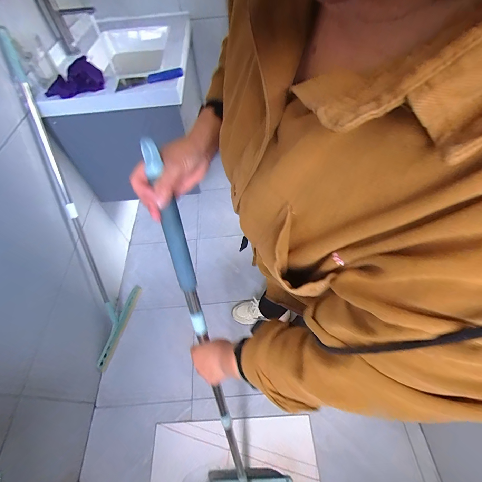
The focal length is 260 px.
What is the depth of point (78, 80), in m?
0.79
